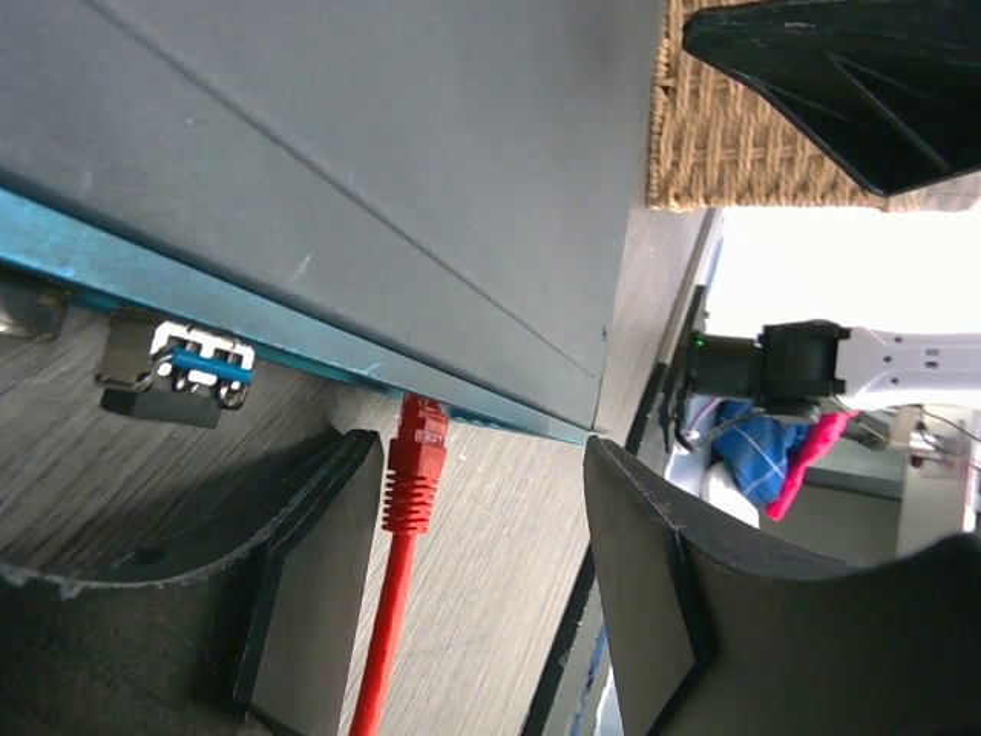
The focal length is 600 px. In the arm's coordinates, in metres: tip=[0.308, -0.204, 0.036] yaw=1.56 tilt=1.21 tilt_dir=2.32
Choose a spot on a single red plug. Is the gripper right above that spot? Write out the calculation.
Single red plug: at (414, 448)
Going straight down, the gripper lands at: (382, 429)
Error right in the picture ≈ -0.015 m (as if seen from straight overhead; perspective puts the point's pixel right of the landing spot)
Error up in the picture ≈ 0.002 m
Picture right, in the arm's axes = (cos(yaw), sin(yaw)) = (cos(1.56), sin(1.56)) = (0.011, 1.000)
Picture up, in the arm's axes = (-sin(yaw), cos(yaw)) = (-1.000, 0.011)
Move = error right × picture right + error up × picture up = -0.015 × (0.011, 1.000) + 0.002 × (-1.000, 0.011) = (-0.002, -0.015) m
Goal = tip + move = (0.308, -0.204) + (-0.002, -0.015) = (0.306, -0.219) m
Length of the move = √((-0.002)² + (-0.015)²) = 0.015 m
Lined up (within 0.02 m)? 0.015 < 0.02, so yes
